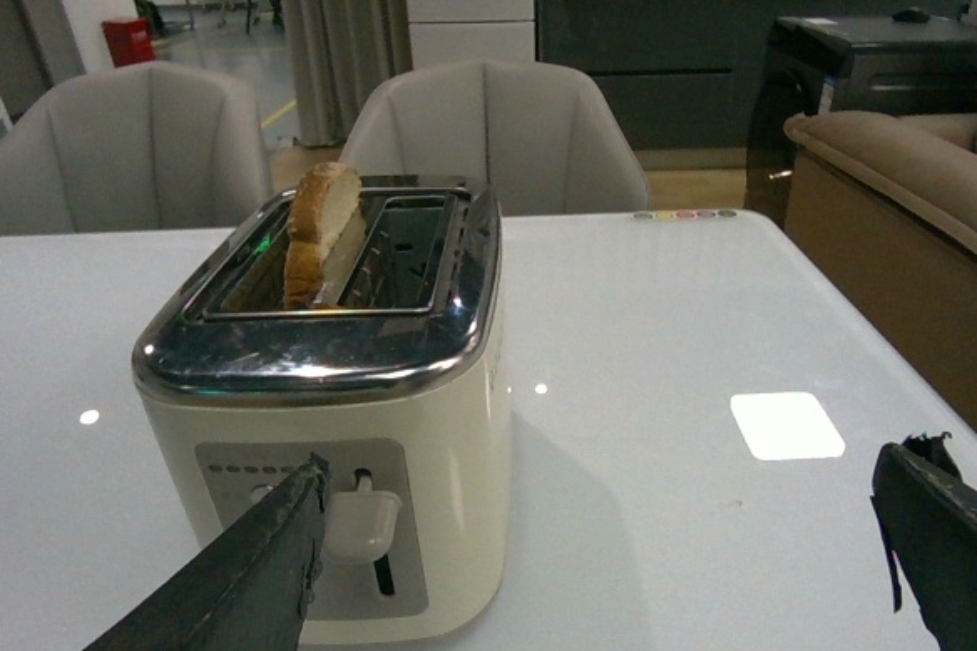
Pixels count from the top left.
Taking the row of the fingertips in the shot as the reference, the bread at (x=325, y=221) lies above it.
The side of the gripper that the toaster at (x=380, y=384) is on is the left.
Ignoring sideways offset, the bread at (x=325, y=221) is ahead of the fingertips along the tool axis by 23.3 centimeters.
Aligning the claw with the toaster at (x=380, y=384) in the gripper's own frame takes 6.1 centimeters left and 7.8 centimeters down.
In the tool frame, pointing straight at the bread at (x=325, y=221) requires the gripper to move down.
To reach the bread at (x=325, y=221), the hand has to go left.
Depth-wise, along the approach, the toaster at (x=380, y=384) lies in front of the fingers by 12.9 centimeters.
